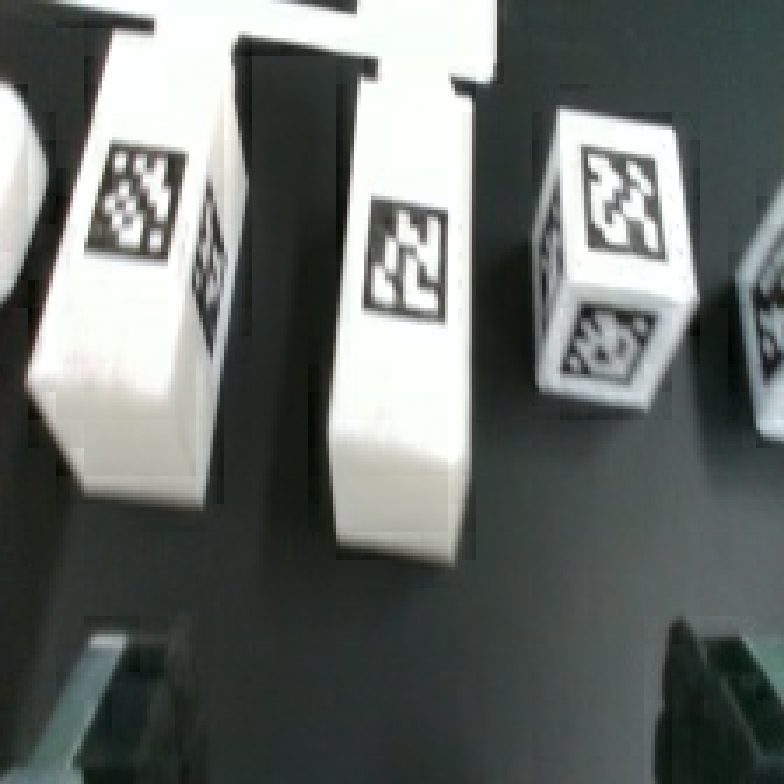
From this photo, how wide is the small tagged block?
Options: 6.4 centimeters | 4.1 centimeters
4.1 centimeters
